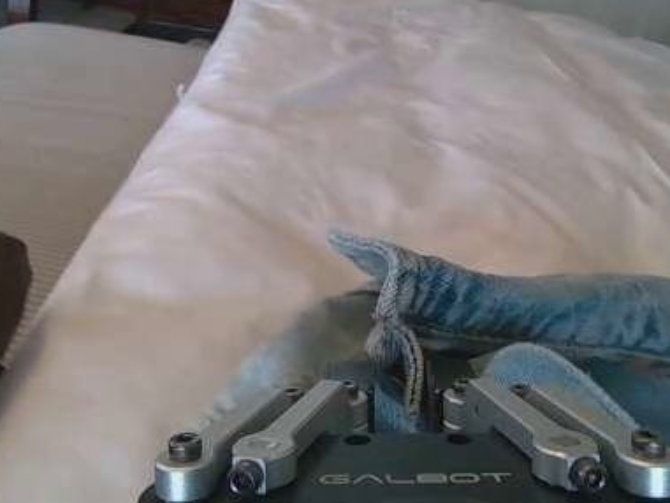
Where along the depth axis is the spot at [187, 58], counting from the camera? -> Approximately 1.284m
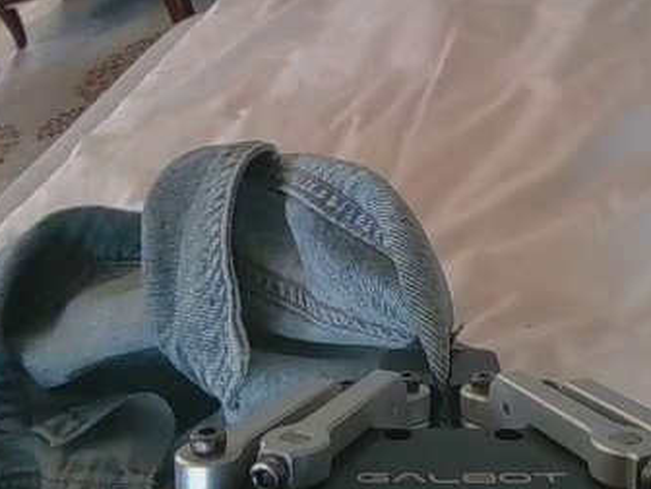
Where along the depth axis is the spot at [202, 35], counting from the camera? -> Approximately 1.028m
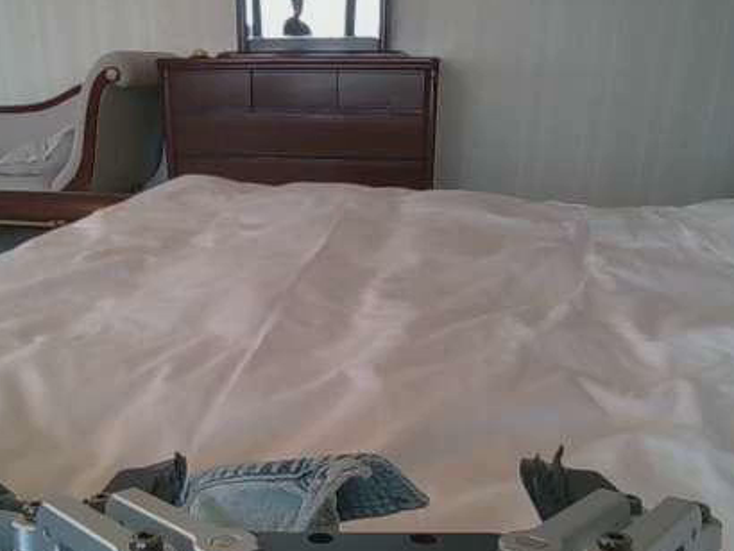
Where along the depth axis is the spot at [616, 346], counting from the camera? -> Approximately 0.718m
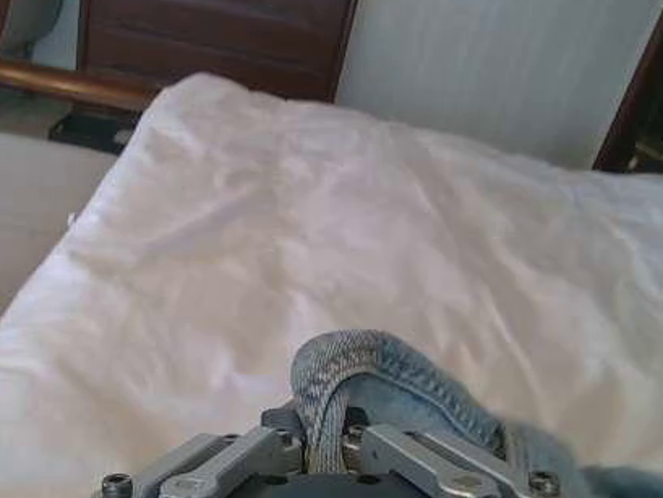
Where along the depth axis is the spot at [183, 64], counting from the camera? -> Approximately 2.770m
